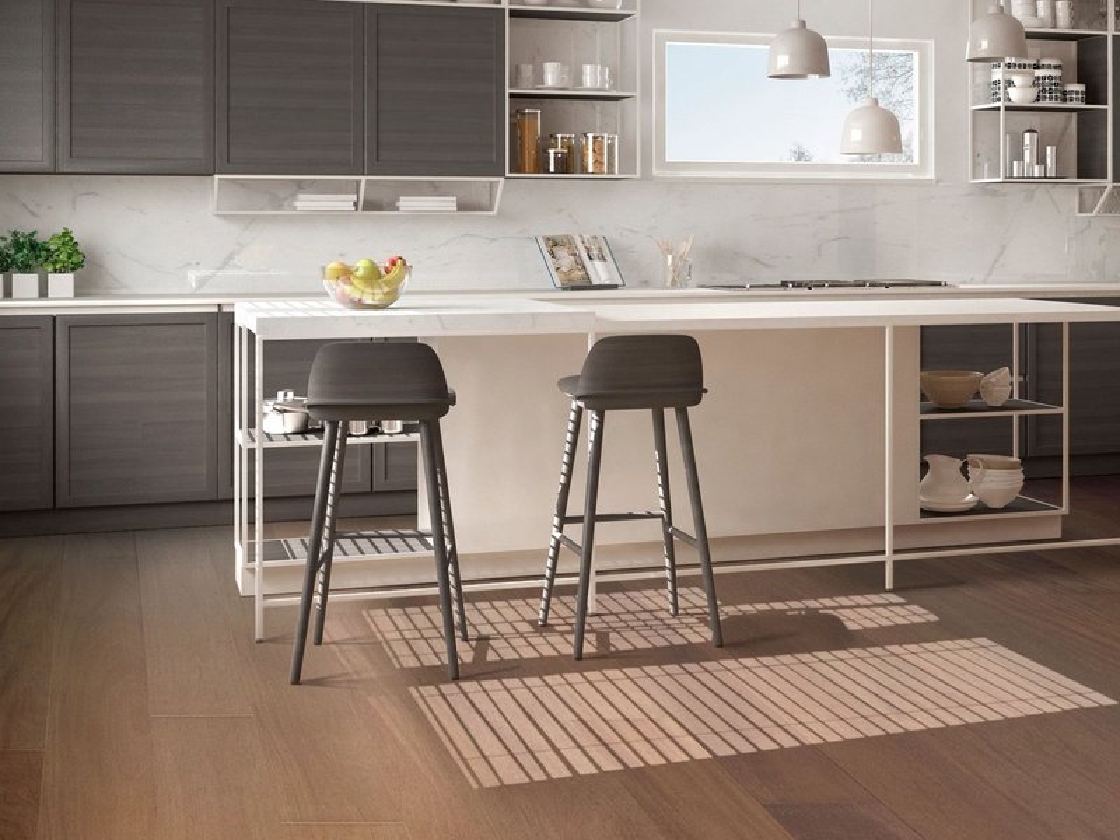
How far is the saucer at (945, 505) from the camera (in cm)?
502.3
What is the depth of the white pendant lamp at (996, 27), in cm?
469.1
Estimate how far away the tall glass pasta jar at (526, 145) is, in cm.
631.2
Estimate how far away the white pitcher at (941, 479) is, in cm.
508.6
